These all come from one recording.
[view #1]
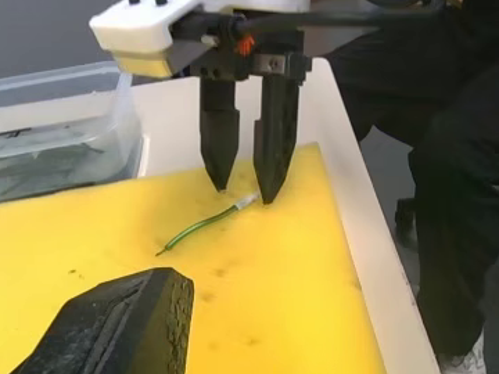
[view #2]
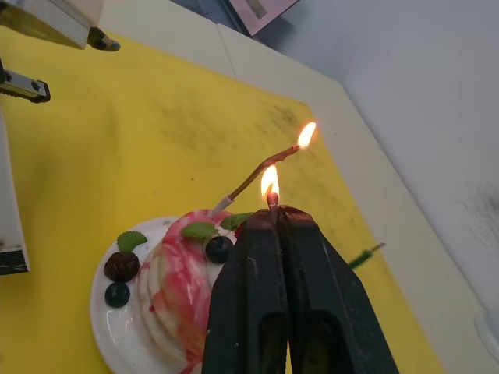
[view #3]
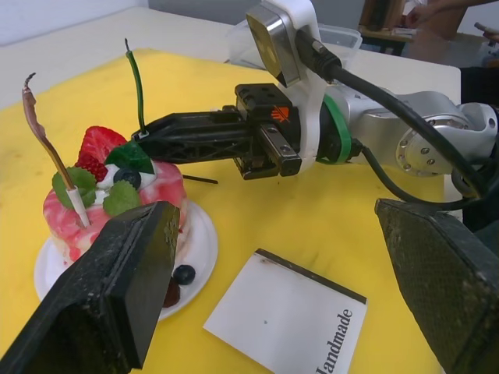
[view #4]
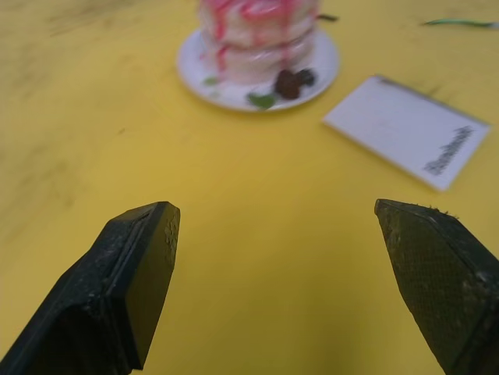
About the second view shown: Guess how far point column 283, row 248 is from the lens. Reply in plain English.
About 0.08 m.
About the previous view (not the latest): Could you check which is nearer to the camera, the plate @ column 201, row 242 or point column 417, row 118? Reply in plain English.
Point column 417, row 118 is closest.
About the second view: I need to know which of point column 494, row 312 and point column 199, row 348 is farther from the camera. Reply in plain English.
Probably point column 494, row 312.
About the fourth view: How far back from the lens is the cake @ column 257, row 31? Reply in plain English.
Estimated at 0.18 m.
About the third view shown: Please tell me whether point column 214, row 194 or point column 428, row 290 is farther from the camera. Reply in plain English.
Point column 214, row 194 is further.
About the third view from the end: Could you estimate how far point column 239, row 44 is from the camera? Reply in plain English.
Roughly 0.59 m from the viewpoint.
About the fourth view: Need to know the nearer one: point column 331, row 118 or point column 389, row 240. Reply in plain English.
Point column 389, row 240.
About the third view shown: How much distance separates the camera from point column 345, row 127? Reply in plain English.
The depth is 0.21 m.
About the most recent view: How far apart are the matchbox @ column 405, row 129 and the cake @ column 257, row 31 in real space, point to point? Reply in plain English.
I'd say 0.11 m.
